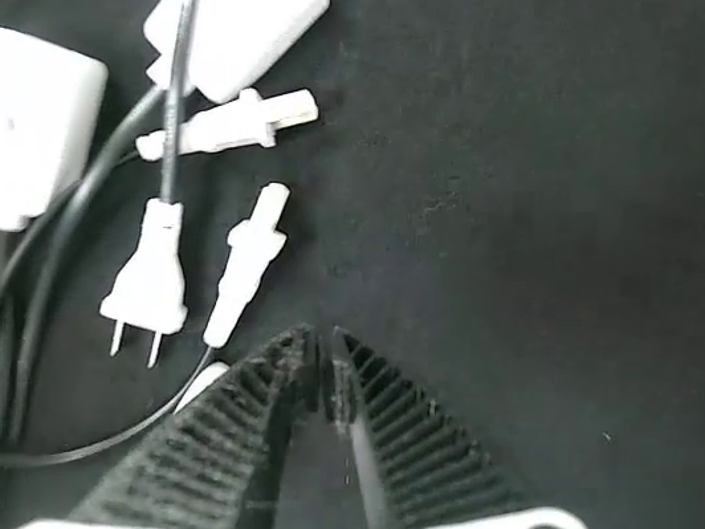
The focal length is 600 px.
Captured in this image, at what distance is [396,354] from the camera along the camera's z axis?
0.195 m

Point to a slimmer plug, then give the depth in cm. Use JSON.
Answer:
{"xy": [247, 256], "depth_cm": 17.8}

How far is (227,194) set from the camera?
0.191m

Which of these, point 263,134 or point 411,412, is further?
point 263,134

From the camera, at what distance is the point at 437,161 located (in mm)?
190

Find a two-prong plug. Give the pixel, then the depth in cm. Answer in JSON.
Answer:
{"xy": [146, 283], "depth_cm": 18.0}

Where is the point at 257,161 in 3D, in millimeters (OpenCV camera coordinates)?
(-30, -33, 190)

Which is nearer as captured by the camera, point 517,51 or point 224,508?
point 224,508

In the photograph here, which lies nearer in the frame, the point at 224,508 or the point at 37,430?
the point at 224,508

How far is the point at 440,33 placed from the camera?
18.6 centimetres

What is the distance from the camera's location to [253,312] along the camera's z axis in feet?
0.639

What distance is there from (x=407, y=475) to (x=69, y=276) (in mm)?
146

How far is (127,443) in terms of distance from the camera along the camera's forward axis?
0.656ft

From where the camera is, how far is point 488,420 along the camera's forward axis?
19.7cm

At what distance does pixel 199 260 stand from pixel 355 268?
5.0cm

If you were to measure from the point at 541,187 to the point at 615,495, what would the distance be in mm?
105

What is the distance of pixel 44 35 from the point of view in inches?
7.37

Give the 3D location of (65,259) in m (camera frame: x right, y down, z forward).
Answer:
(-0.092, -0.002, 0.194)

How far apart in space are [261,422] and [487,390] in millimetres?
114
